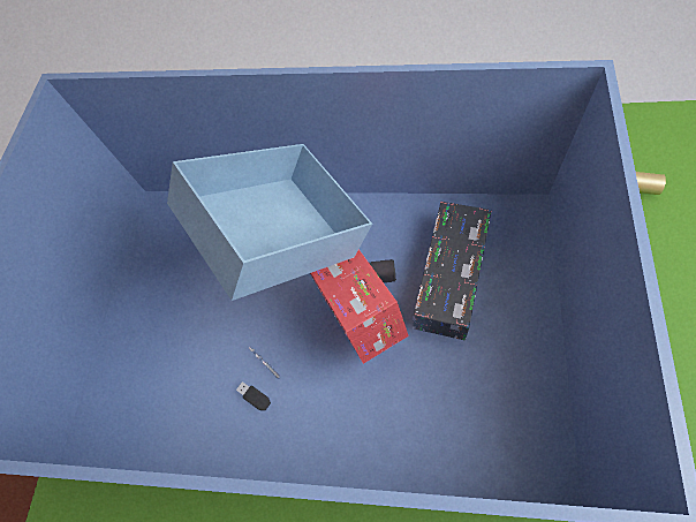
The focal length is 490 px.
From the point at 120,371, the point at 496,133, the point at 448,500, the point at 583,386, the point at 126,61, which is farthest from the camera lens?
the point at 126,61

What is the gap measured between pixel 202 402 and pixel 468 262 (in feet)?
1.177

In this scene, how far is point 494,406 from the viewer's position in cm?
54.1

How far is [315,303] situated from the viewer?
62.4 centimetres

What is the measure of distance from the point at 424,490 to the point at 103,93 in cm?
56.3

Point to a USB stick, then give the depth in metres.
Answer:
(254,396), 0.574 metres

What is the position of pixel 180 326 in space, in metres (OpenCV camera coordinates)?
(-0.216, 0.085, 0.634)

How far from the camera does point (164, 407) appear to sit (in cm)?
59.0

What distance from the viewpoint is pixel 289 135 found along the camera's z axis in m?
0.592

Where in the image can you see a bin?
(265, 216)

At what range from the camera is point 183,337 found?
0.627 meters

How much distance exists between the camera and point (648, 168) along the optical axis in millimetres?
653

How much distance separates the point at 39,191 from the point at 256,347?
0.966ft

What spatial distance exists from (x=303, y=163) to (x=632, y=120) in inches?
19.38

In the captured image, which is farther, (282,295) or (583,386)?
(282,295)

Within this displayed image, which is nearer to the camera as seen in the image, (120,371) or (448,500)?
(448,500)

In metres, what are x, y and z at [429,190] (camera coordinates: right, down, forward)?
(0.113, -0.097, 0.670)

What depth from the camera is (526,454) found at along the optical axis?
516mm

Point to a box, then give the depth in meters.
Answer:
[452,271], 0.567 meters

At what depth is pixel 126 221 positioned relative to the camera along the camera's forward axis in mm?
694
